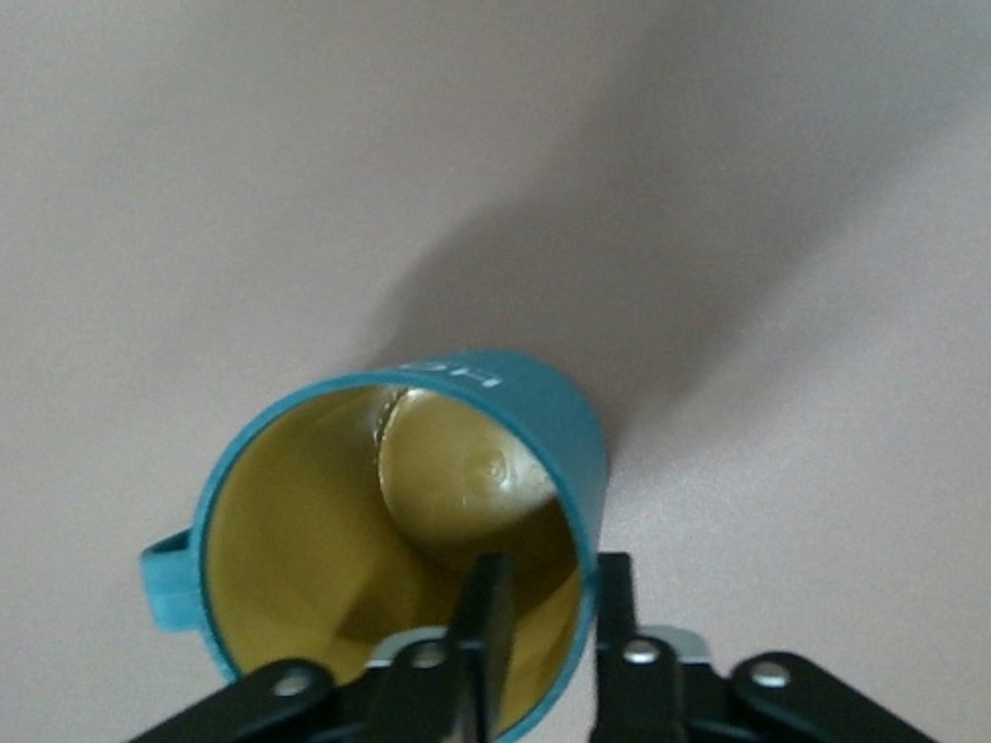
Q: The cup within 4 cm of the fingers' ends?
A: No
